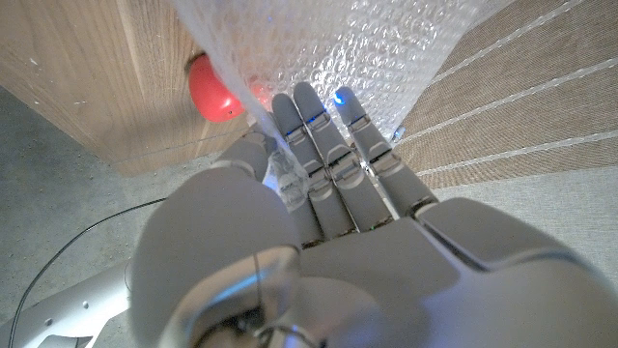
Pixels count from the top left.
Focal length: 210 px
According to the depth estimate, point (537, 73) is 42.1 cm from the camera.
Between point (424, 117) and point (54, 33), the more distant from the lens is point (424, 117).
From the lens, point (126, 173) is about 63.9 cm away.
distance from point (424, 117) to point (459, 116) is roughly 8.7 cm
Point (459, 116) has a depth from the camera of 54.6 cm.
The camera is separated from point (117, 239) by 71.9 cm.
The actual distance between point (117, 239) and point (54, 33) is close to 74.5 cm.
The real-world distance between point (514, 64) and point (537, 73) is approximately 4.3 cm.
